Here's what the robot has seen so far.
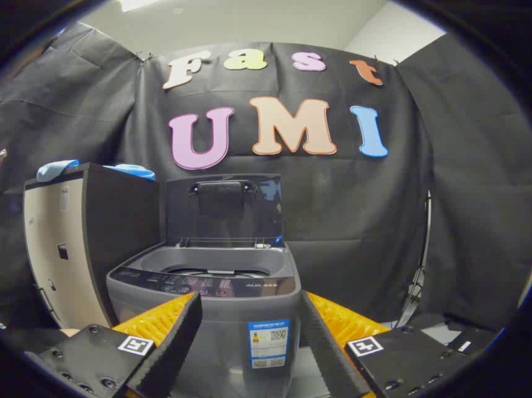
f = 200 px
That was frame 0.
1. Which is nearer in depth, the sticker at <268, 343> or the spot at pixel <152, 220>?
the sticker at <268, 343>
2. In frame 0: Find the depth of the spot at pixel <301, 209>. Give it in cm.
about 75.1 centimetres
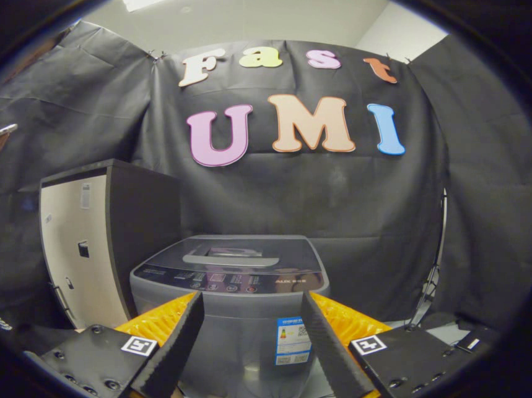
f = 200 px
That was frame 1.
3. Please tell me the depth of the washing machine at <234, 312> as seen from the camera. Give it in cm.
about 24.9 centimetres
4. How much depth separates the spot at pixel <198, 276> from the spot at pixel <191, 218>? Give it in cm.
about 48.5 centimetres
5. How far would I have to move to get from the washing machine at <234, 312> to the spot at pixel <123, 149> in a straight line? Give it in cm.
about 89.2 centimetres
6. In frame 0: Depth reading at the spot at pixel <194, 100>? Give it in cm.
about 79.2 centimetres
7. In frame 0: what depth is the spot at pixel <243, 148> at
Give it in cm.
about 76.7 centimetres
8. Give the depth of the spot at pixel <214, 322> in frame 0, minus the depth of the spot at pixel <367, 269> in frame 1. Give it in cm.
-47.9 centimetres
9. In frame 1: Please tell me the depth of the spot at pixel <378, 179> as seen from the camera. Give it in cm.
about 73.4 centimetres
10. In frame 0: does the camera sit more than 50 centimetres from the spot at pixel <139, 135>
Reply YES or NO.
YES
